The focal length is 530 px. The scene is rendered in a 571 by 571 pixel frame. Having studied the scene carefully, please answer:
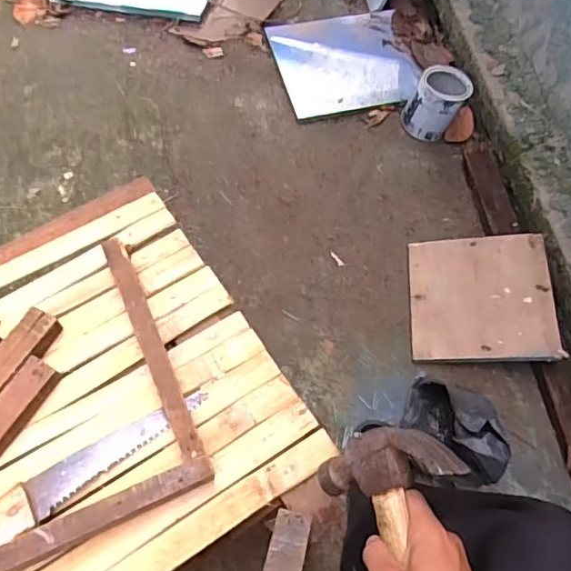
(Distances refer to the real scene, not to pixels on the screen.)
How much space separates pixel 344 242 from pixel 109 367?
617 millimetres

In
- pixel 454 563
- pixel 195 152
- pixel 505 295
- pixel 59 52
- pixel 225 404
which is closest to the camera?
pixel 454 563

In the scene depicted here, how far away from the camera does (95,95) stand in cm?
123.9

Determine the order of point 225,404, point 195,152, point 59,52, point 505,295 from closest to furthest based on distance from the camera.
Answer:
point 225,404, point 505,295, point 195,152, point 59,52

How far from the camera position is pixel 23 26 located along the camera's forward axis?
52.58 inches

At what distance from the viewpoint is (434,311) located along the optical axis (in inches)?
38.39

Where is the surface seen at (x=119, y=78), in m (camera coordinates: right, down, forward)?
(-0.391, -0.488, 1.264)

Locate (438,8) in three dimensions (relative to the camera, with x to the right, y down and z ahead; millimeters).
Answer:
(374, -675, 1294)

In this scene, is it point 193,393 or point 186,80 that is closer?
point 193,393

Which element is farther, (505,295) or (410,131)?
(410,131)

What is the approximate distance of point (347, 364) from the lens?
0.96 meters

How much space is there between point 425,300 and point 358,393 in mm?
218

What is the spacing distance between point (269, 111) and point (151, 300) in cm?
76.2

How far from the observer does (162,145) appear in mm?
1184

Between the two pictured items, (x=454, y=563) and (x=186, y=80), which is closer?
(x=454, y=563)

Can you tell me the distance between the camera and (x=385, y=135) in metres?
1.20

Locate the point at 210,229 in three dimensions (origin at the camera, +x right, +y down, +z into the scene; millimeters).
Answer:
(-153, -114, 1088)

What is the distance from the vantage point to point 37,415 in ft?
1.73

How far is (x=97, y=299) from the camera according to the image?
583 mm

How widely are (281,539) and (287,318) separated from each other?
55.9 cm

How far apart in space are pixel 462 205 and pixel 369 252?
237 mm

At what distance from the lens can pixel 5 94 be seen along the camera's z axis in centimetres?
124.1

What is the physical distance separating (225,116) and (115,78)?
286 mm
